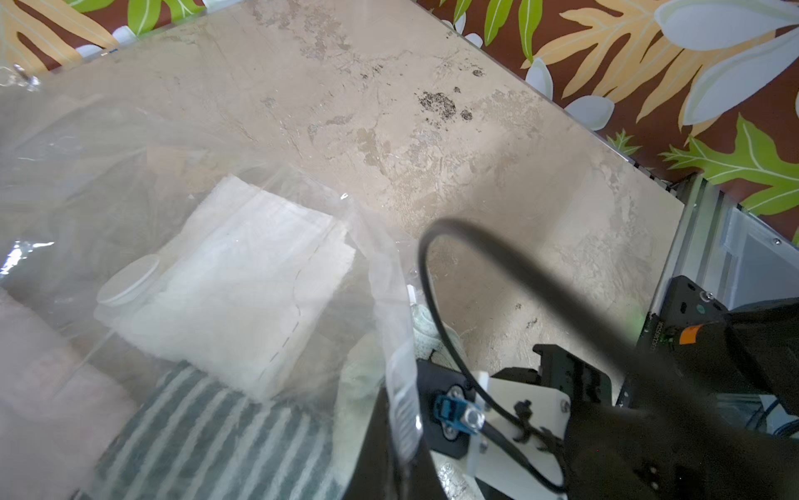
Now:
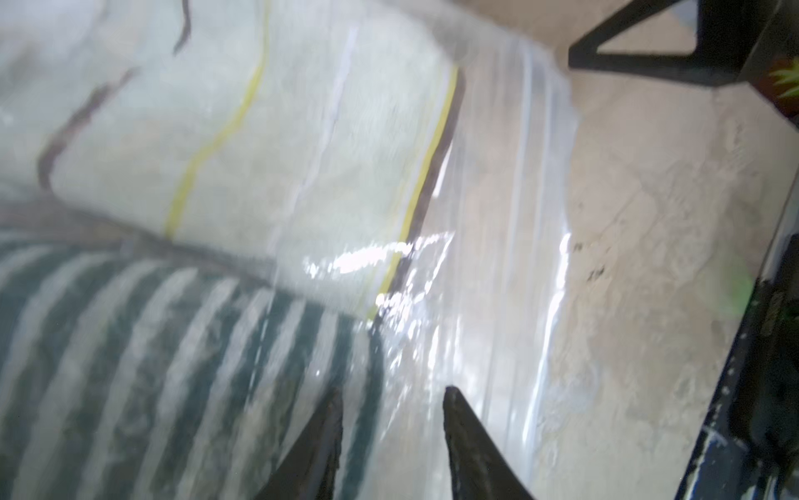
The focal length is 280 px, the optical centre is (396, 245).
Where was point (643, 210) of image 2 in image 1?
[562, 274]
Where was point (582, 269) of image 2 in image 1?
[522, 321]
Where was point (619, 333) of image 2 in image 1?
hidden
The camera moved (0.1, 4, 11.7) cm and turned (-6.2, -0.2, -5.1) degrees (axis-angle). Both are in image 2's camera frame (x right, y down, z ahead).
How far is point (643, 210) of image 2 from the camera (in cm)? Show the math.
Same point in image 1: (562, 274)
Lens distortion: small
Without the rotation = (562, 274) rotated by (6.2, 0.2, 5.1) degrees = (560, 258)
Shift in x = 560 - 643 = -83 px
Pixels from centre = 560 - 396 = 164 px
Depth = (focal length × move right - pixels from centre × move ahead) / shift = (280 × 0.1 - 164 × 11.7) / (-83) = (28 - 1918.8) / (-83) = -1890.8 / (-83) = 22.8 cm
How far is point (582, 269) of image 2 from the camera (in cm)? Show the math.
Same point in image 1: (522, 321)
Lens distortion: small
Without the rotation = (522, 321) rotated by (6.2, 0.2, 5.1) degrees = (514, 300)
Shift in x = 514 - 582 = -68 px
Pixels from centre = 514 - 396 = 118 px
Depth = (focal length × move right - pixels from centre × move ahead) / shift = (280 × 0.1 - 118 × 11.7) / (-68) = (28 - 1380.6) / (-68) = -1352.6 / (-68) = 19.9 cm
